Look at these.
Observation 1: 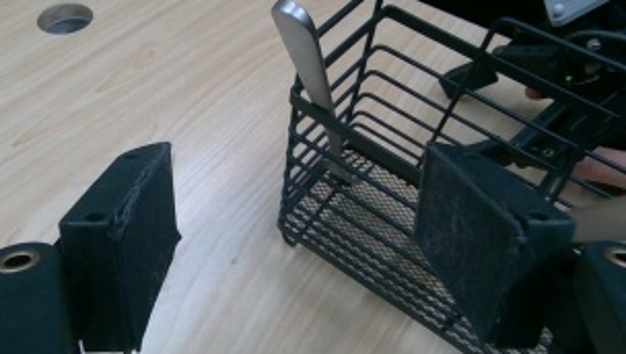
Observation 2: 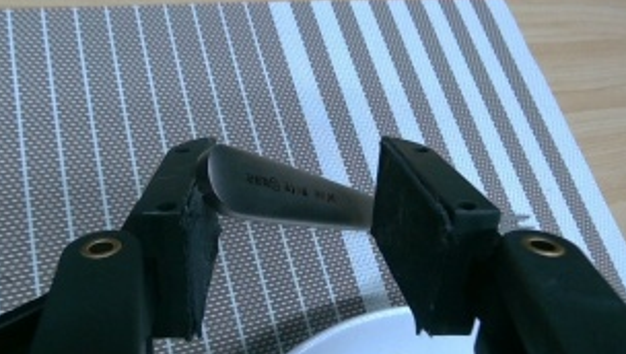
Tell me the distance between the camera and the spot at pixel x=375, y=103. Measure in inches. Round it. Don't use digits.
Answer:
nine inches
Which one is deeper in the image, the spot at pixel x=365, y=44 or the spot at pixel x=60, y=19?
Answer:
the spot at pixel x=365, y=44
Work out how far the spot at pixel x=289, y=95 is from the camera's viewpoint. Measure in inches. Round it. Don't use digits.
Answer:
eight inches
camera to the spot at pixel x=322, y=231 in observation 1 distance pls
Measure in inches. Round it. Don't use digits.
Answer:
eleven inches
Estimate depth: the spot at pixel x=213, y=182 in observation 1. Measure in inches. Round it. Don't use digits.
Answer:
twelve inches
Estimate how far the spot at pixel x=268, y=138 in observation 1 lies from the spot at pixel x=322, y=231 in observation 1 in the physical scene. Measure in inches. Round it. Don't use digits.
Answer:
four inches
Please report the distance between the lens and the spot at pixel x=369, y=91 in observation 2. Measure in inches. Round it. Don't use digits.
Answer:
nine inches
